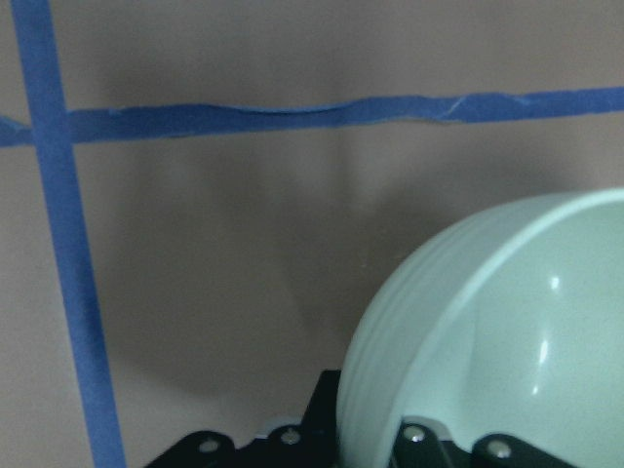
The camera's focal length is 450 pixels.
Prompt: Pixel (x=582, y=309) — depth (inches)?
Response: 6 inches

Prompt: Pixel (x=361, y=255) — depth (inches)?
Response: 6 inches

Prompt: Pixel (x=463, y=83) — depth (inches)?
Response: 7 inches

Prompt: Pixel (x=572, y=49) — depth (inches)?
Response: 7 inches

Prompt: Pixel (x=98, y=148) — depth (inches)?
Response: 5 inches

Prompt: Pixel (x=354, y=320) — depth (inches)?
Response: 7 inches

